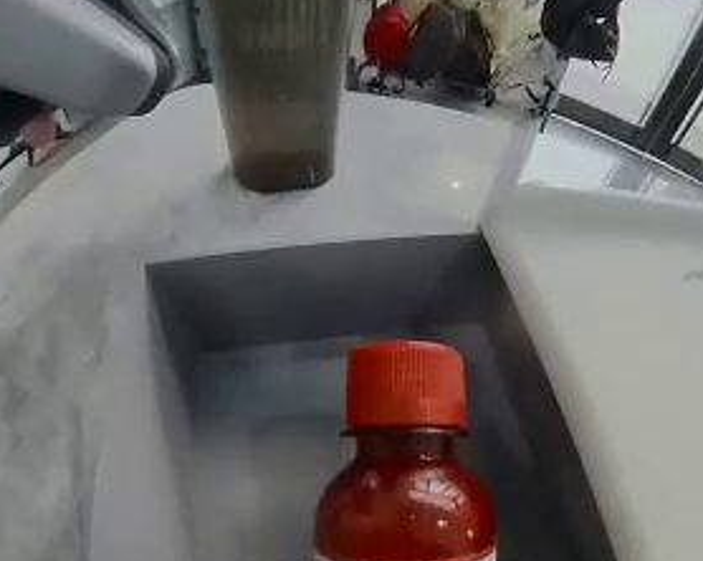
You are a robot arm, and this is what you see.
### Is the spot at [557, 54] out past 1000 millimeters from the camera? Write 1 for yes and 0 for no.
1

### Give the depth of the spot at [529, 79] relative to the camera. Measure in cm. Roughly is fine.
roughly 187 centimeters

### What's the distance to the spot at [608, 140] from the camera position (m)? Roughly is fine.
roughly 2.24 meters

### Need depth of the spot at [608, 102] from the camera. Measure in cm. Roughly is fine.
roughly 212 centimeters

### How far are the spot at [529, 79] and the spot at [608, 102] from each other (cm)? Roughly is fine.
roughly 73 centimeters

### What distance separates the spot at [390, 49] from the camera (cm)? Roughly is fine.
roughly 214 centimeters

